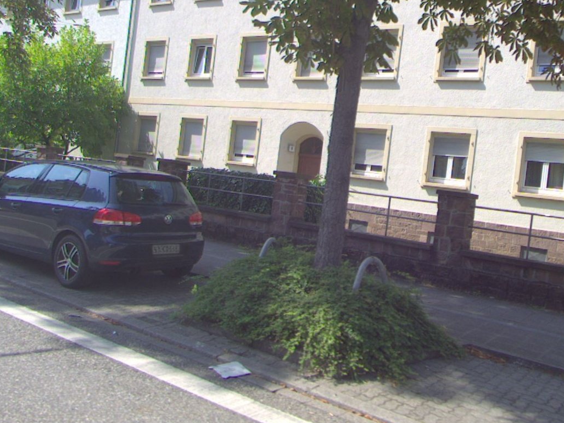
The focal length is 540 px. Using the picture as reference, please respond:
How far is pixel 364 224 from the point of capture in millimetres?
16810

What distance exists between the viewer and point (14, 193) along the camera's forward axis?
25.6 feet

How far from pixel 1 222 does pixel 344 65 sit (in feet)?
16.7

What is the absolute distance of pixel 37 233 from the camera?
738cm

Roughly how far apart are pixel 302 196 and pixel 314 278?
18.7ft

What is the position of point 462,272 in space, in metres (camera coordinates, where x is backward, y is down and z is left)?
(-8.53, 0.96, -2.94)

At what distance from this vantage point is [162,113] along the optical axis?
905 inches

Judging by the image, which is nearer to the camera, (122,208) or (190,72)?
(122,208)

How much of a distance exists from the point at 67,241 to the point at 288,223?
468cm

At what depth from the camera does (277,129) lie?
1910 cm

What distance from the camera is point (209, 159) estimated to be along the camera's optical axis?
69.5 ft

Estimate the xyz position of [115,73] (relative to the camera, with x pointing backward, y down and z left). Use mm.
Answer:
(-25082, -5833, 7141)

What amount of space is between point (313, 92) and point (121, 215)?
12599mm

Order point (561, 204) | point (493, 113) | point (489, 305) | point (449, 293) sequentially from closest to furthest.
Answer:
point (489, 305) → point (449, 293) → point (561, 204) → point (493, 113)

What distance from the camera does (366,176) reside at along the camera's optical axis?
16862 mm

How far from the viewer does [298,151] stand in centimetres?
1931

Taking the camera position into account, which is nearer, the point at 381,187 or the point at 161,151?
the point at 381,187

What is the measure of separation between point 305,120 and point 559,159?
838cm

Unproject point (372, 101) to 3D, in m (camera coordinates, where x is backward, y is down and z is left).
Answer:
(-16.71, -3.31, -2.84)

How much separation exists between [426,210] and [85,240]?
10.8m

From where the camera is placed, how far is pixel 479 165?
14426 millimetres

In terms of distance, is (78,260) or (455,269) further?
(455,269)

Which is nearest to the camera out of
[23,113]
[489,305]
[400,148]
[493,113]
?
[489,305]
